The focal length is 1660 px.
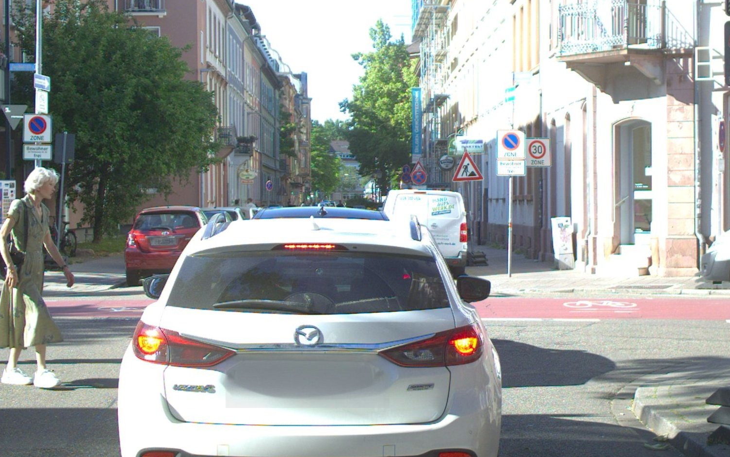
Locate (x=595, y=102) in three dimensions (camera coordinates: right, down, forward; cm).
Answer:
(492, -267, 3538)

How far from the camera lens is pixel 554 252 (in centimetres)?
4179

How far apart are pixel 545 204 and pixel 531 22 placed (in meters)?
6.45

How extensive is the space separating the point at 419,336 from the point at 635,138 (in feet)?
85.2

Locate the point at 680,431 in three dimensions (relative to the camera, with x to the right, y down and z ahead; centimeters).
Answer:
(207, 132, 1087)

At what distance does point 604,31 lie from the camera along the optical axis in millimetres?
32719

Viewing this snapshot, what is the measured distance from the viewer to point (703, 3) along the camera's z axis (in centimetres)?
3095

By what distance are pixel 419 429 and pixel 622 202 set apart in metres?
25.9

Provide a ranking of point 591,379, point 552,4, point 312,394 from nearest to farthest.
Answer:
point 312,394 → point 591,379 → point 552,4

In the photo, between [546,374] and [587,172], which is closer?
[546,374]

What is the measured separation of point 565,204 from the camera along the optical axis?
4093 cm

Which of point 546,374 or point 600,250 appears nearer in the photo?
point 546,374

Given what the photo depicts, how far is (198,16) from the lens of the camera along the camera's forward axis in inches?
2794

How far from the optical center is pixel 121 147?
4417 cm

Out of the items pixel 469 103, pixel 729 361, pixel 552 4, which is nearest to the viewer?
pixel 729 361

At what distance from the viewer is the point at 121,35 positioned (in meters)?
46.4

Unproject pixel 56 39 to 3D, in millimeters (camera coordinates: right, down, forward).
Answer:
(-8103, -4924, 43885)

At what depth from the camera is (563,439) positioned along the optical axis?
1102 centimetres

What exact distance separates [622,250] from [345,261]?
2558 cm

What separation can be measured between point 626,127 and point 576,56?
638 cm

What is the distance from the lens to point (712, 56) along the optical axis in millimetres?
30810

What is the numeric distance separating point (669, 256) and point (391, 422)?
82.0ft

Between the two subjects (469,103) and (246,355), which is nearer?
(246,355)
